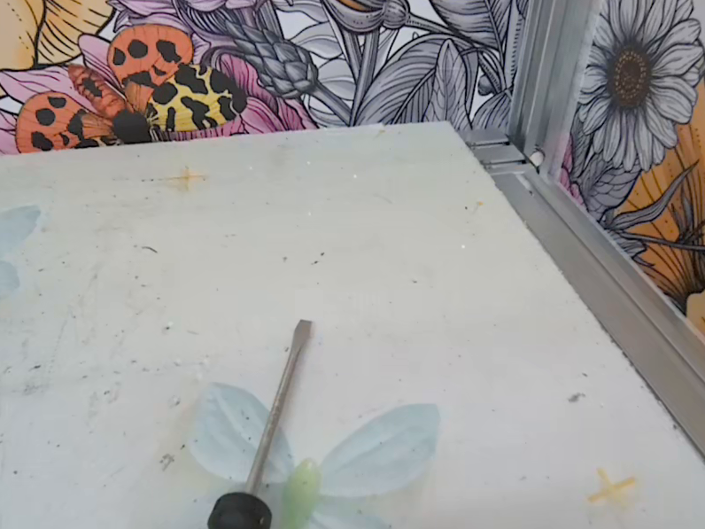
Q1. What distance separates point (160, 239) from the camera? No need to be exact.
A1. 35 centimetres

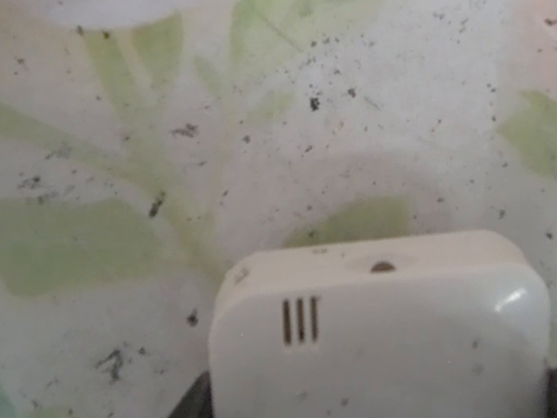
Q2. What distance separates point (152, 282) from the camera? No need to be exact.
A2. 12 centimetres

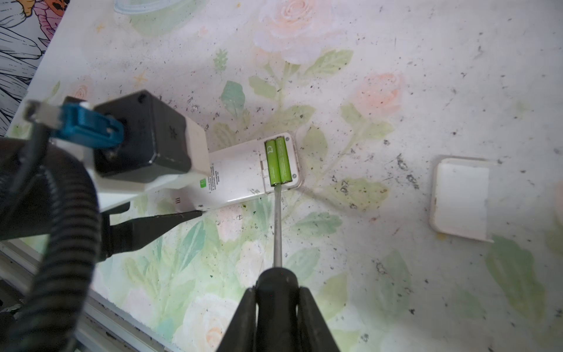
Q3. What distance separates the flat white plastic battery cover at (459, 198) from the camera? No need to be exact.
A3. 15 centimetres

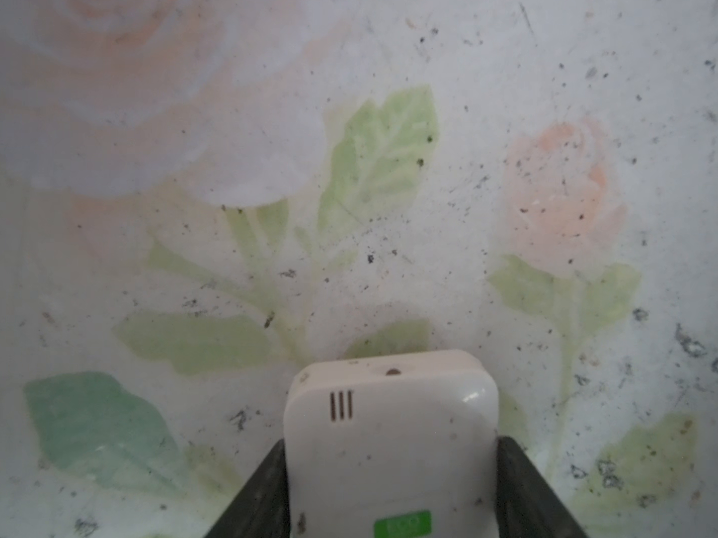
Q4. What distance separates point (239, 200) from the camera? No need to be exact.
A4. 11 centimetres

